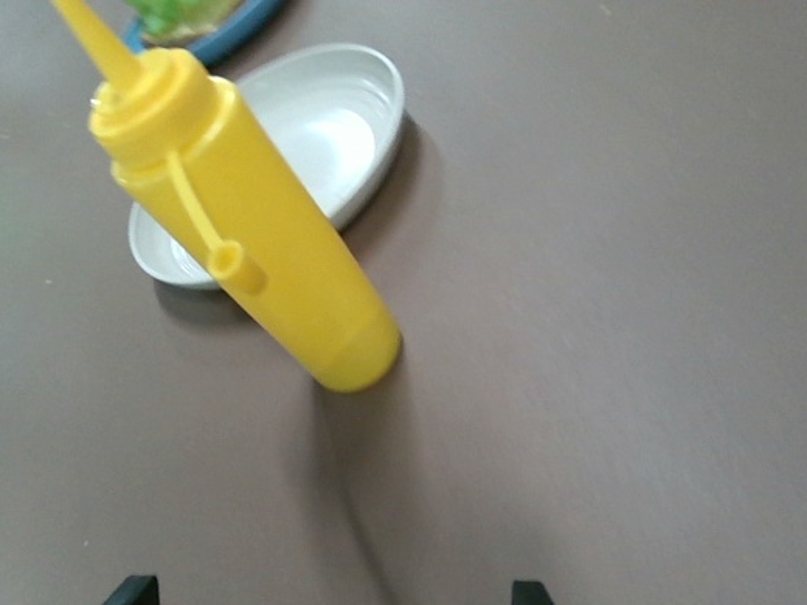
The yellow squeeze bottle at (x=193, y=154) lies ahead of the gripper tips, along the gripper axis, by 26 millimetres.
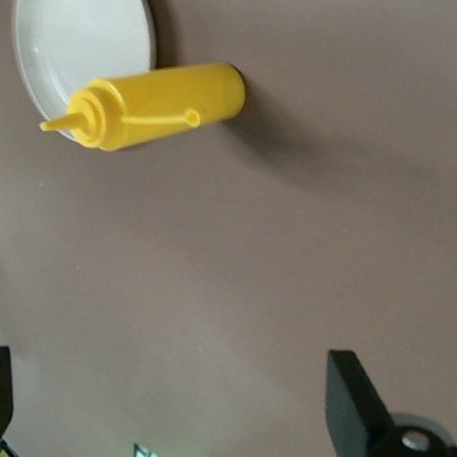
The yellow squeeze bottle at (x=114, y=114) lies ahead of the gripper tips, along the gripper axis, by 179 millimetres.
